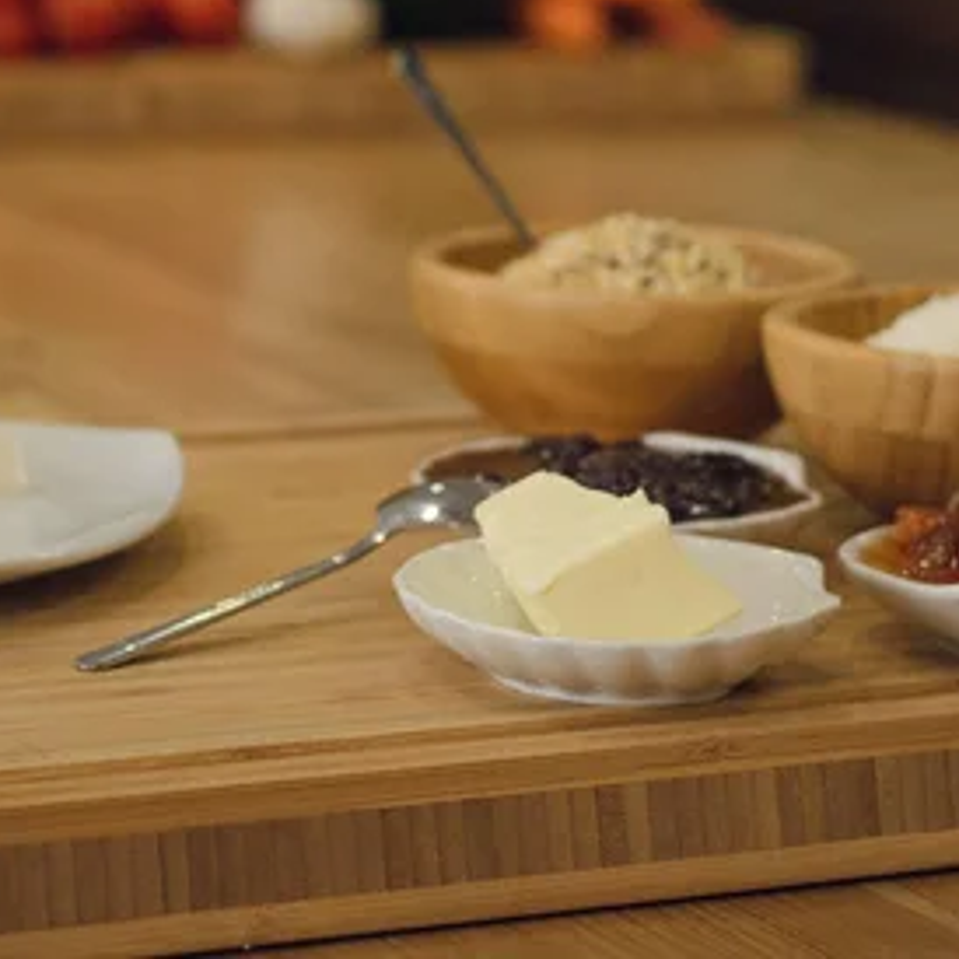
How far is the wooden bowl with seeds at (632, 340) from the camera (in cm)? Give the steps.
Opposite edges: (408, 278), (858, 278)
True size across the line of sight ≈ 17.7 cm
Size in the image = 858 - 408 = 450 px
Focal length ≈ 5190 px
Distance = focal length × true size / size in the image = 5190 × 17.7 / 450 = 204.1 cm
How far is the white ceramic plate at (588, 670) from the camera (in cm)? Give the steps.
Opposite edges: (403, 612), (839, 606)
True size across the line of sight ≈ 13.3 cm
Size in the image = √((839 - 403)² + (612 - 606)²) = 436 px
Distance = focal length × true size / size in the image = 5190 × 13.3 / 436 = 158.3 cm
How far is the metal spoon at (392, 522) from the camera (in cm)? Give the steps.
Opposite edges: (78, 658), (497, 489)
True size across the line of sight ≈ 15.6 cm
Size in the image = √((497 - 78)² + (658 - 489)²) = 452 px
Distance = focal length × true size / size in the image = 5190 × 15.6 / 452 = 179.1 cm
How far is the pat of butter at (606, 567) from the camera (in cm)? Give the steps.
Opposite edges: (474, 512), (739, 609)
True size across the line of sight ≈ 8.4 cm
Size in the image = √((739 - 474)² + (609 - 512)²) = 282 px
Distance = focal length × true size / size in the image = 5190 × 8.4 / 282 = 154.6 cm
